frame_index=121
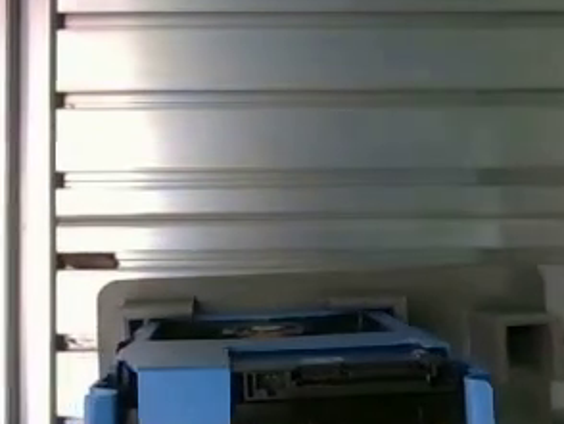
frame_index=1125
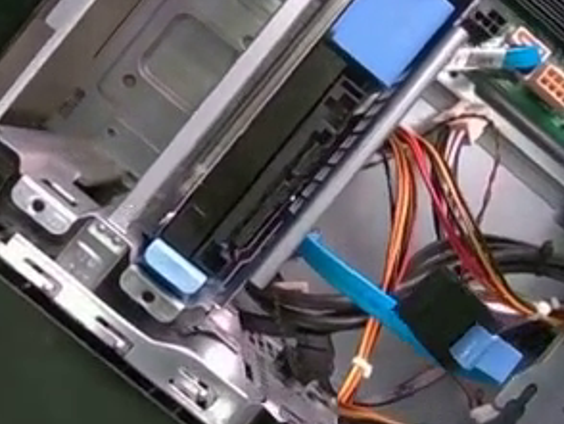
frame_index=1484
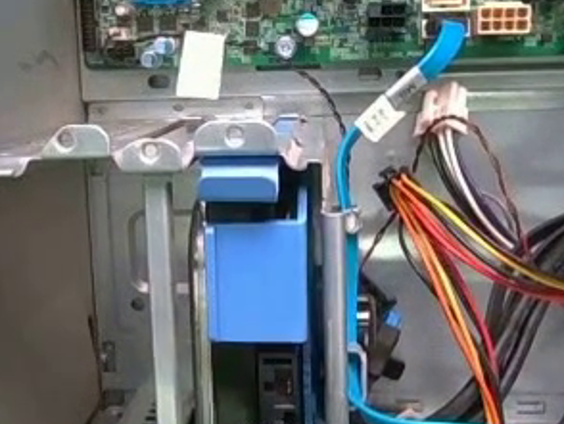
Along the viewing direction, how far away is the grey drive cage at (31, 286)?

256 millimetres

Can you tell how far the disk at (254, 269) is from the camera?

164 millimetres

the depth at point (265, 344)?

171 millimetres

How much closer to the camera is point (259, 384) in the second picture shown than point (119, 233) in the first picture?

158 millimetres

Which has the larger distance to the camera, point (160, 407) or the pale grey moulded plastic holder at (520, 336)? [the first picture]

the pale grey moulded plastic holder at (520, 336)

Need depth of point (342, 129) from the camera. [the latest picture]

304 millimetres

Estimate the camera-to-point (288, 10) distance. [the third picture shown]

290 millimetres

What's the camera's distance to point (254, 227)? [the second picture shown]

201 millimetres

